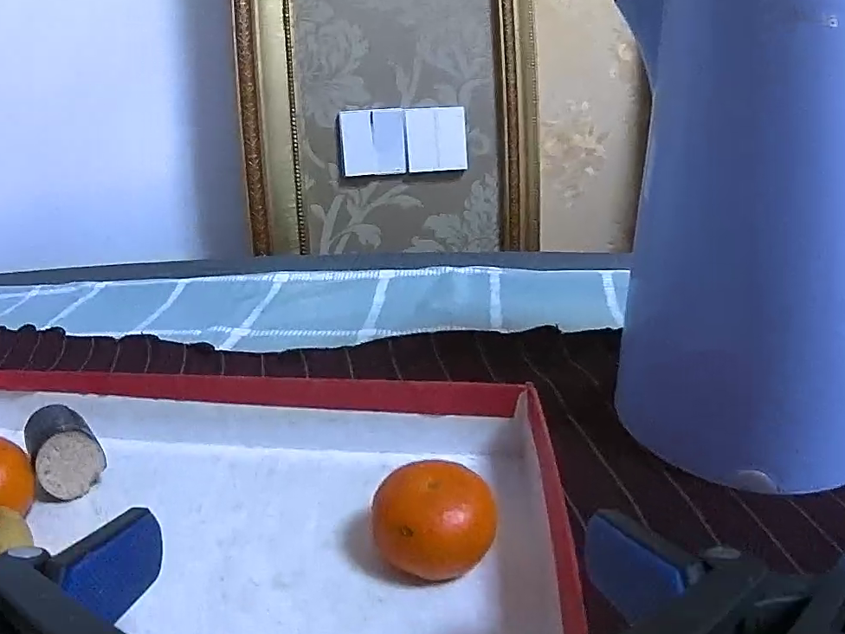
(1) If the gripper were lined up over the orange at (435, 516) but meant to reach the lavender-blue kettle, which way should it shift in the image, right or left?
Solution: right
(2) If the lavender-blue kettle were mistakenly moved to exactly where the orange at (435, 516) is, would it shift to the right or left?
Solution: left
